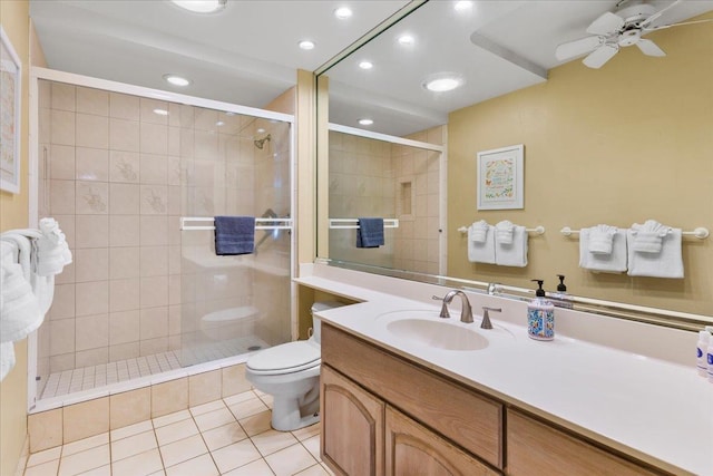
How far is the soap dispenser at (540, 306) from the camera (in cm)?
118.3
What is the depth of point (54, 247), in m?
1.056
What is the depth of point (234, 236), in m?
2.383
